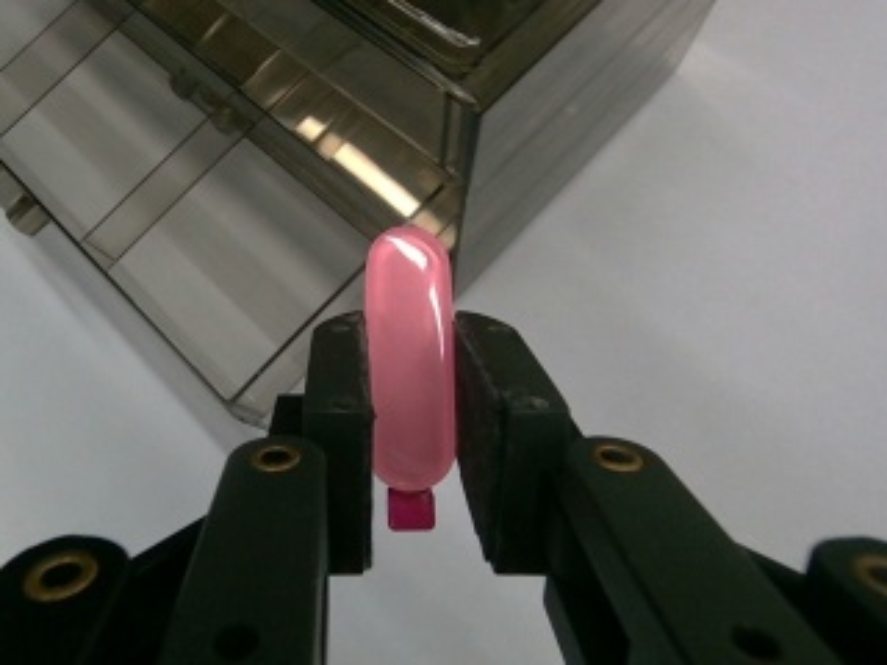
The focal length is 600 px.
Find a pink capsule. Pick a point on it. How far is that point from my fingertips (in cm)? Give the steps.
Where the fingertips would meet: at (409, 367), depth ~ 11.2 cm
Pink capsule: at (408, 284), depth ~ 9.0 cm
Ahead = object depth - fingertip depth = 9.0 - 11.2 = -2.2 cm
Right of the fingertips ~ -0.2 cm
Down from the fingertips ~ -1.4 cm
Total distance = sqrt(ahead**2 + right**2 + down**2) = sqrt((-2.2)**2 + (-0.2)**2 + (-1.4)**2) = 2.6 cm
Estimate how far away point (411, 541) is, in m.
0.186
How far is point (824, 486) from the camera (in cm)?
17.9
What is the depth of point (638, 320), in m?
0.201
